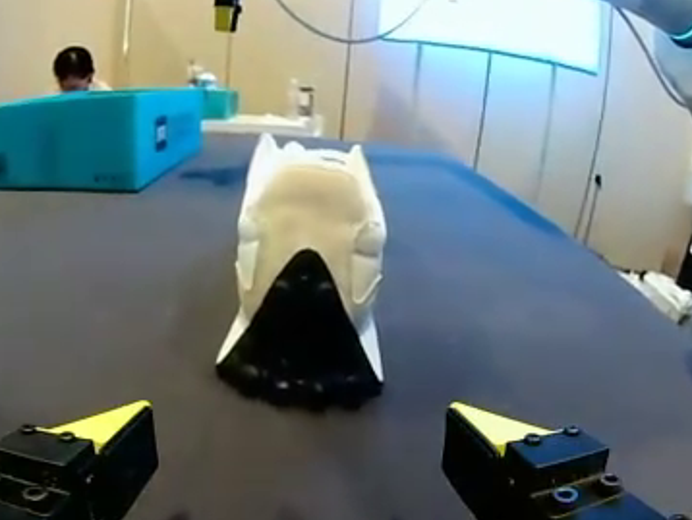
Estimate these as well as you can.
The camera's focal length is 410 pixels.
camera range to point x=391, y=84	219 centimeters
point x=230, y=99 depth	192 centimeters
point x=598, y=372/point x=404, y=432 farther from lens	point x=598, y=372
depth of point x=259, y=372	20 centimeters
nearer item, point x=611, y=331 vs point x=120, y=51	point x=611, y=331
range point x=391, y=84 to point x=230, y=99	91 centimeters
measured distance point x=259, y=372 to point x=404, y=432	8 centimeters
